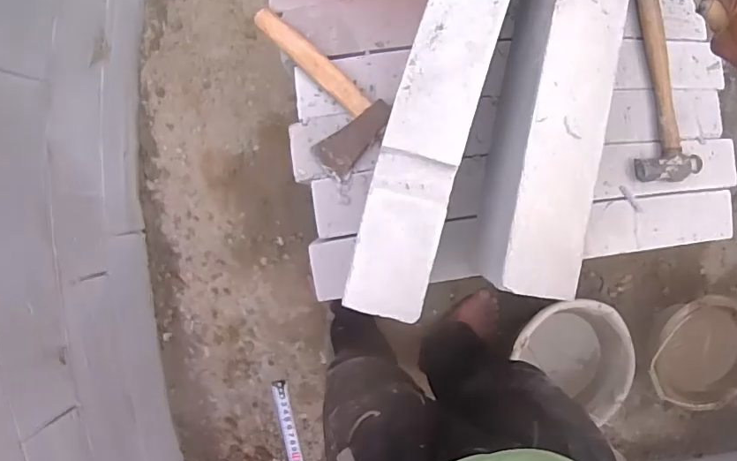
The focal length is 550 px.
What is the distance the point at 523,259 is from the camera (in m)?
0.48

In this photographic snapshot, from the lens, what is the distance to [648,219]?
66.4 centimetres

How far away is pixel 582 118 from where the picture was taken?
1.540ft

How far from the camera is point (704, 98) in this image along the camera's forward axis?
64.8 cm

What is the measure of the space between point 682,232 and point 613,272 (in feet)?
1.88

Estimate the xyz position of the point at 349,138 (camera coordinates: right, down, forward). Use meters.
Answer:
(-0.025, -0.111, 0.662)

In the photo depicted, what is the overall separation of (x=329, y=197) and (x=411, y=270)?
0.746 feet

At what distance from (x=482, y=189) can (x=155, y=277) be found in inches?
36.11

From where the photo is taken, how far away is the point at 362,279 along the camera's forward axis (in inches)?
19.15

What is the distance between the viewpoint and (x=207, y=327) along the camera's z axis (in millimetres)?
1289

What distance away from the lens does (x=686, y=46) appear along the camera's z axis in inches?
25.66

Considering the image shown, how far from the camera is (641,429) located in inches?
47.49

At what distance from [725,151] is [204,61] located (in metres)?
1.14

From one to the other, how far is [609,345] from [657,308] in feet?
0.65

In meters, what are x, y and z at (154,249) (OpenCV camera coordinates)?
(-0.533, 0.030, 1.268)

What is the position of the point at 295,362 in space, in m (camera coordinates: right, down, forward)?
(-0.178, 0.301, 1.247)

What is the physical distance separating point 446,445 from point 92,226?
0.86 metres

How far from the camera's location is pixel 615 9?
1.513 feet
